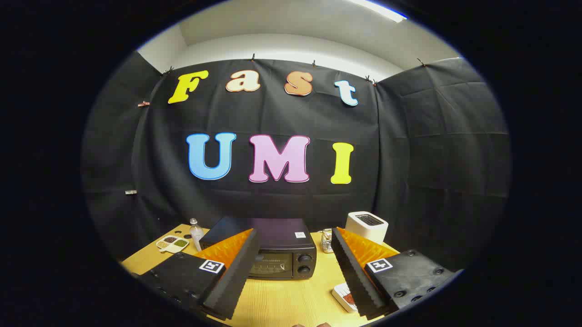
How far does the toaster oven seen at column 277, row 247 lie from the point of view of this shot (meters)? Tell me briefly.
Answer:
Depth: 0.329m.
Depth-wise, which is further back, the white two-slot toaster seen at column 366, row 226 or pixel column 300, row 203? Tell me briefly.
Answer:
Pixel column 300, row 203 is the more distant one.
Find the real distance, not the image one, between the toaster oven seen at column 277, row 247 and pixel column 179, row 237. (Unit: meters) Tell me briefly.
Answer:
The distance is about 0.594m.
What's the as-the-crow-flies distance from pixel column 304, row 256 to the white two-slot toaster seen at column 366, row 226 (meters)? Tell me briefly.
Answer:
It comes to 0.296m.
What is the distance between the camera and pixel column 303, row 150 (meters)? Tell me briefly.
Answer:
0.898m or so.
